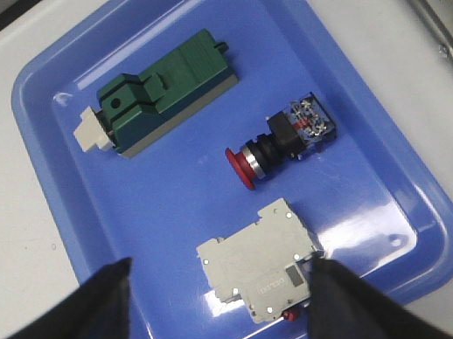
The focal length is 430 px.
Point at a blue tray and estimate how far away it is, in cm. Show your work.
Position in the image: (373, 204)
Edges: (66, 248), (372, 95)
Apparent span = √((372 - 66)² + (248 - 95)²) = 342 px
True span ≈ 26.1 cm
Depth = focal length × true span / apparent span = 430 × 26.1 / 342 = 32.8 cm
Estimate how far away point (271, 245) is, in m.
0.289
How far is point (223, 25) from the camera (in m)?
0.372
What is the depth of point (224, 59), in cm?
33.5
